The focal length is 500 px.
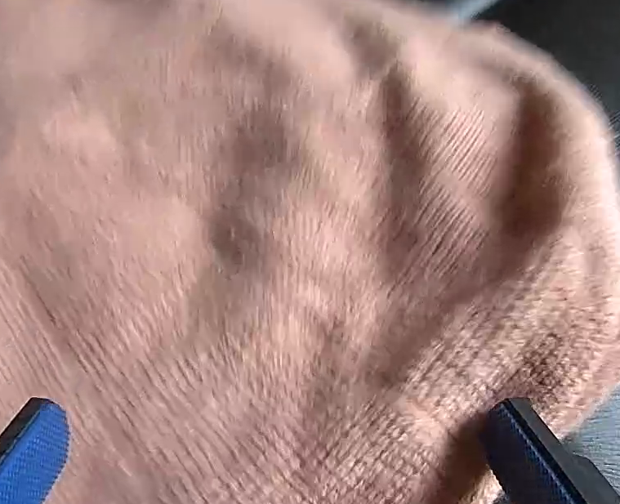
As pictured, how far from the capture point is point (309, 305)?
12.9 centimetres

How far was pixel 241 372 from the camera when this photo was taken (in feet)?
0.393

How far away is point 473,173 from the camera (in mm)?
145

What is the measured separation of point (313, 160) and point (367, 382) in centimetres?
7.0

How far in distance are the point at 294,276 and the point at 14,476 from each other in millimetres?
85

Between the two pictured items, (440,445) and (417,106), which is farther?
(417,106)

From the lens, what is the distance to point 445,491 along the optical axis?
10.3cm

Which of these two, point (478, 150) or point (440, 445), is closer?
point (440, 445)

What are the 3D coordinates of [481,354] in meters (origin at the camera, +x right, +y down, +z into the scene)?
(0.041, 0.024, 0.114)

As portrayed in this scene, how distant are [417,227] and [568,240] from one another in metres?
0.043

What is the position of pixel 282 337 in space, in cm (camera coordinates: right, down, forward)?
(-0.7, 2.1, 12.4)

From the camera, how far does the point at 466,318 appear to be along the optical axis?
120mm

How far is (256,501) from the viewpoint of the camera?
0.342ft

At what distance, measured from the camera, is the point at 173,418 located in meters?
0.115

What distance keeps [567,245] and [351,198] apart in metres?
0.063

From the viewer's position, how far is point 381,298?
0.425 feet

